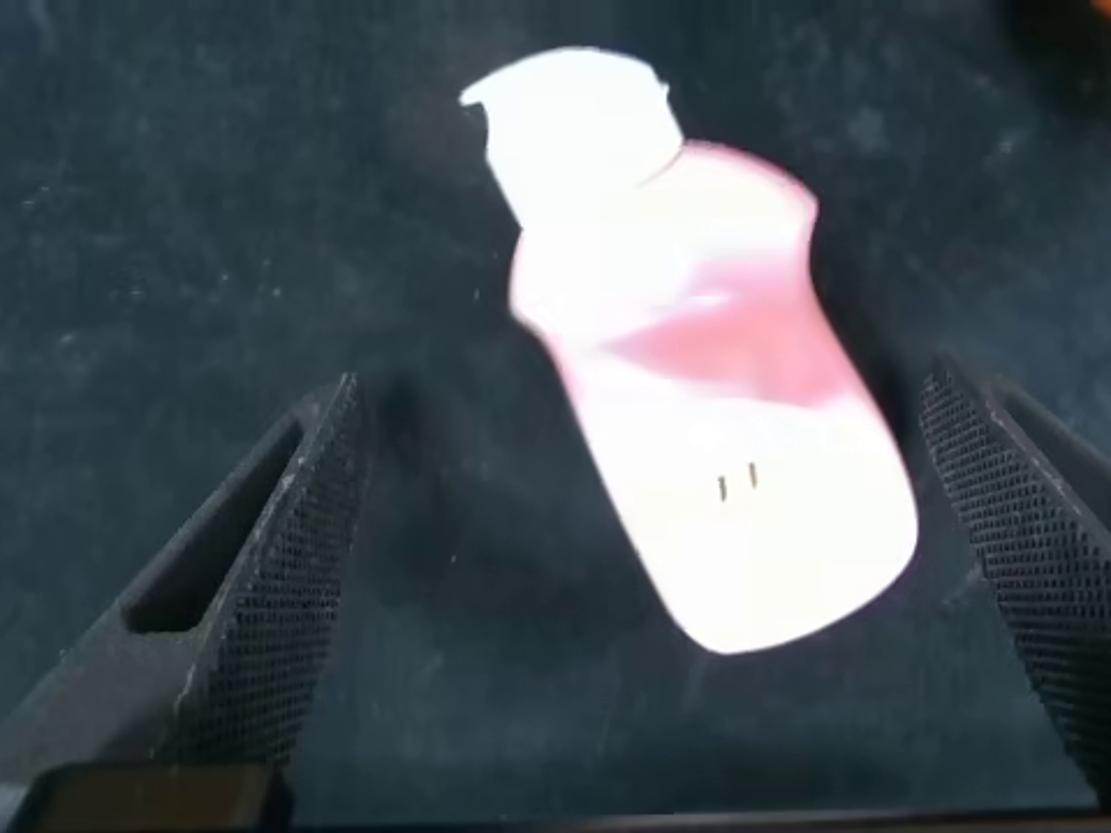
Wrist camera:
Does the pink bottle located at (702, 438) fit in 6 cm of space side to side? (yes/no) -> Yes.
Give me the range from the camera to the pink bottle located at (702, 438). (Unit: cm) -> 12.5 cm.
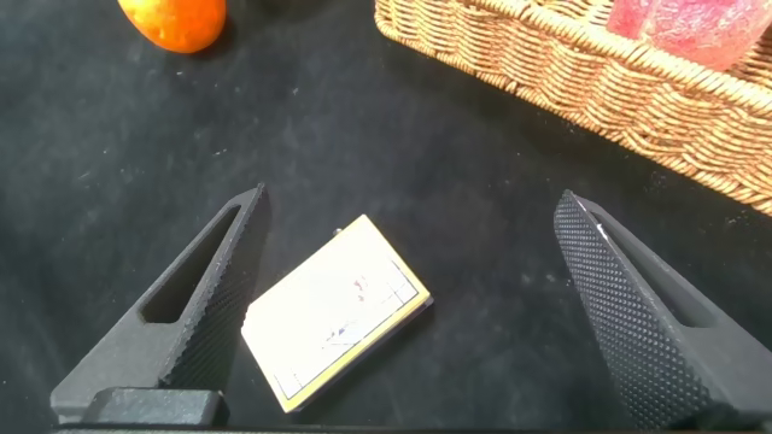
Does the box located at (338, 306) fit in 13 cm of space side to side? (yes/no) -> Yes.
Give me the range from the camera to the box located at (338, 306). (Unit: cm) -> 21.5 cm.
